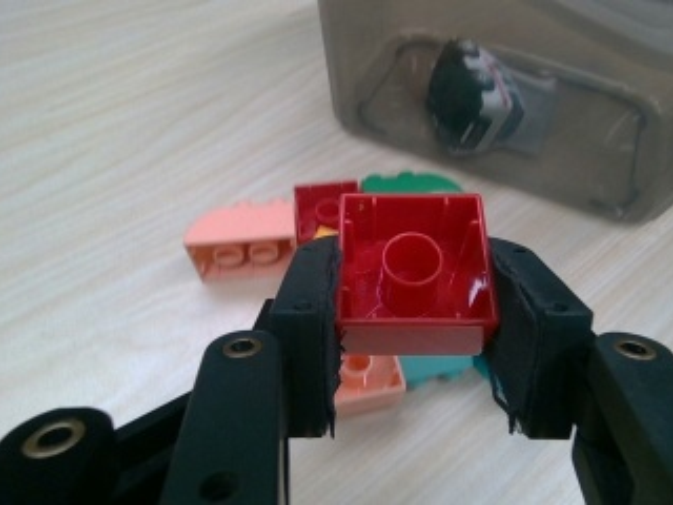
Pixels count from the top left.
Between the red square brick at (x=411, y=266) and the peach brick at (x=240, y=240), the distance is 113 millimeters.
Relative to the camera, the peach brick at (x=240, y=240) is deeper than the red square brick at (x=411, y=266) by 96 millimeters.
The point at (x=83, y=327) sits 213 millimeters from the camera.
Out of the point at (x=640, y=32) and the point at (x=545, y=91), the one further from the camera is the point at (x=545, y=91).
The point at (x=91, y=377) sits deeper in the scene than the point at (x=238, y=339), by 126 millimeters.
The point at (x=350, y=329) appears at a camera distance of 91 millimeters.
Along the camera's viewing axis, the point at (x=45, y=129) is 284 millimeters out.
